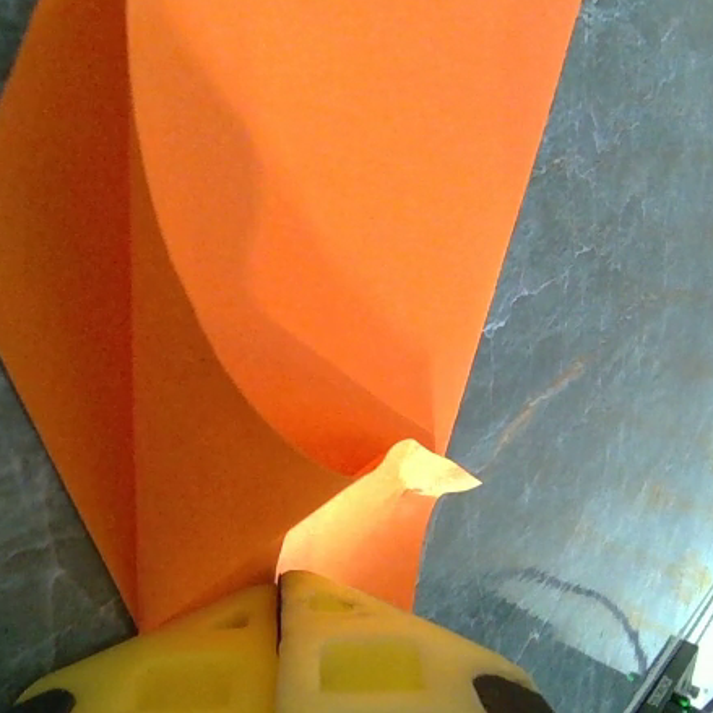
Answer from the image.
* **claw alignment to the paper near (x=306, y=223):** 0.2 centimetres to the right, 5.3 centimetres up
* **camera-to-paper near (x=306, y=223) distance:** 8.2 centimetres
